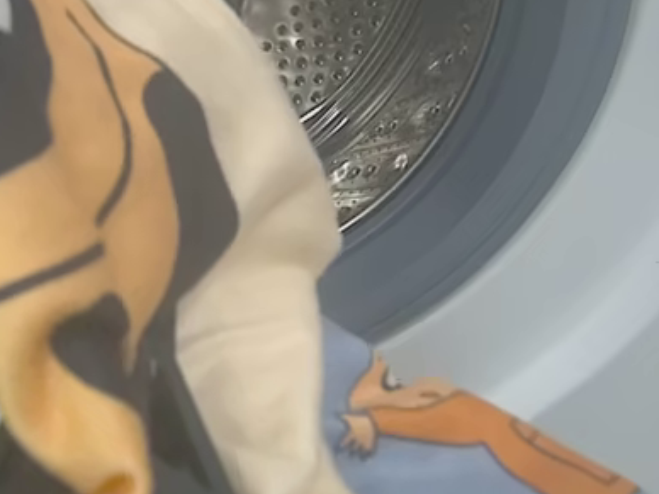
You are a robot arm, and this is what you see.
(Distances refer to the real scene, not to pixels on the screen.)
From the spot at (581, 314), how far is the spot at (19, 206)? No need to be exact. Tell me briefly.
About 397 mm, straight-line.
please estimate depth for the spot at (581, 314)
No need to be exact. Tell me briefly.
Looks like 441 mm.
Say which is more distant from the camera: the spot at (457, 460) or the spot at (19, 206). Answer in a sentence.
The spot at (457, 460) is deeper.
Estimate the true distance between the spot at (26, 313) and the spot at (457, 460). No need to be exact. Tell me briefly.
Just about 65 mm.
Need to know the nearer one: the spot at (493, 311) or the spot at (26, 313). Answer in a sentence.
The spot at (26, 313) is closer.
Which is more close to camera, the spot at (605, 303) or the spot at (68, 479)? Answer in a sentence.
The closer one is the spot at (68, 479).
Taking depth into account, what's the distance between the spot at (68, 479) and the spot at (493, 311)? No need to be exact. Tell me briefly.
About 373 mm apart.
